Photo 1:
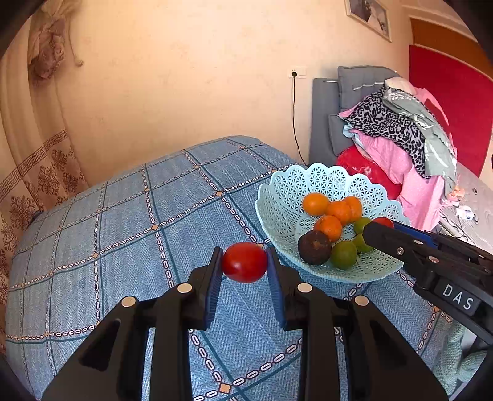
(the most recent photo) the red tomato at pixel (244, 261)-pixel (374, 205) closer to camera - the red tomato at pixel (244, 261)
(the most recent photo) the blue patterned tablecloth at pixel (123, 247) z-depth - 25.9 cm
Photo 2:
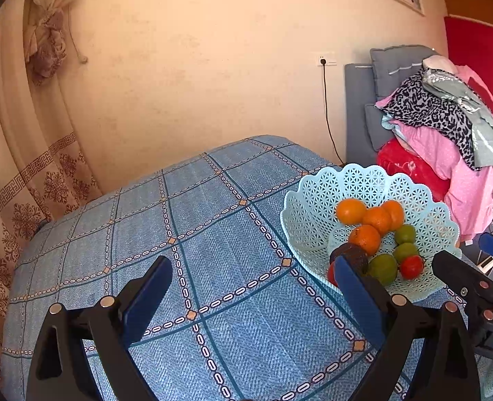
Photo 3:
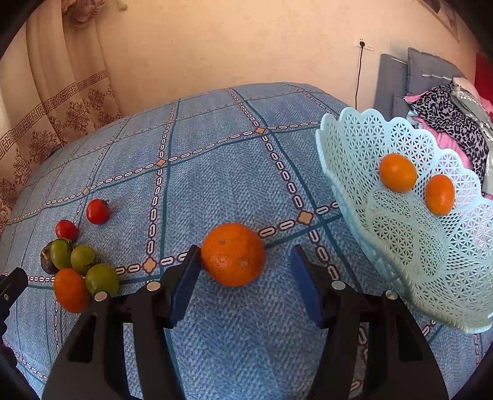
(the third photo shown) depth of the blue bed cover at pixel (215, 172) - 18.6 cm
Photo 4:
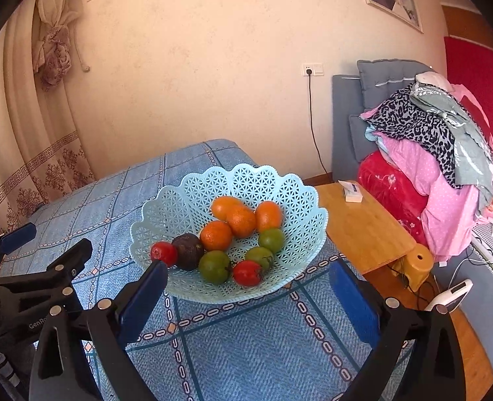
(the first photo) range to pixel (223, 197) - 32.6 cm
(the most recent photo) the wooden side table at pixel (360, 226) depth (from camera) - 79.2 cm
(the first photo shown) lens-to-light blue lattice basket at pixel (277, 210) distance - 26.3 cm
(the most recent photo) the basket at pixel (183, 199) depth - 28.0 cm
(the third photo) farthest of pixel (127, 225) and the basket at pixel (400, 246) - pixel (127, 225)
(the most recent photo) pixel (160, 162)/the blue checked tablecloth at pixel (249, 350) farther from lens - pixel (160, 162)
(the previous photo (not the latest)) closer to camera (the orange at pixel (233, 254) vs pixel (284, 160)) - the orange at pixel (233, 254)
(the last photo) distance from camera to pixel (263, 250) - 19.8 cm
